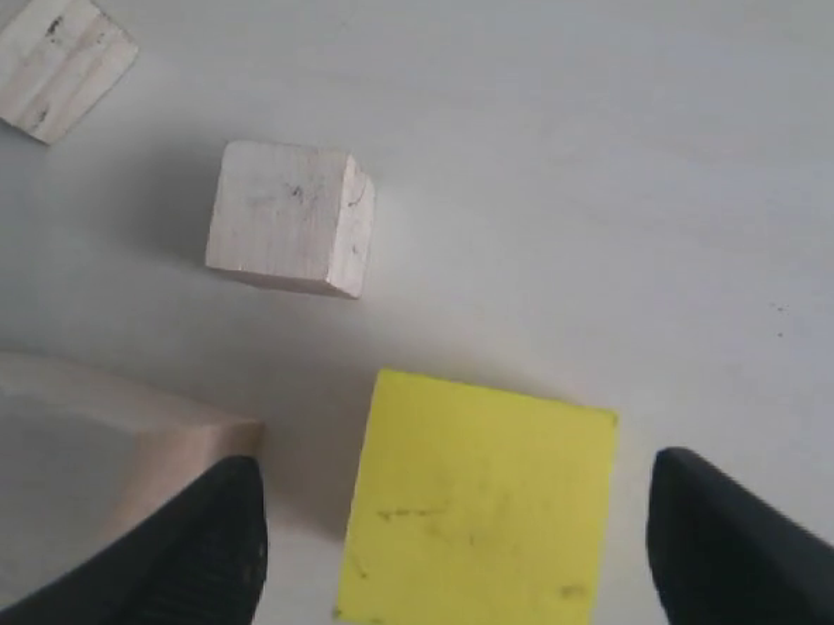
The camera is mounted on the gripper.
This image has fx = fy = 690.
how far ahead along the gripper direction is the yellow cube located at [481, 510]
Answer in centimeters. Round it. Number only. 4
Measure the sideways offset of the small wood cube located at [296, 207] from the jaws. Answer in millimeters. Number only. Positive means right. -45
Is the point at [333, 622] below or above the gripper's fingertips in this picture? Below.
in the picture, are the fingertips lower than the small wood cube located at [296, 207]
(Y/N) Y.
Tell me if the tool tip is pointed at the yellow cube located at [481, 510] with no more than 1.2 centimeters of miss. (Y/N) N.
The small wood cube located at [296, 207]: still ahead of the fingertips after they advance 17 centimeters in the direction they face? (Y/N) N.
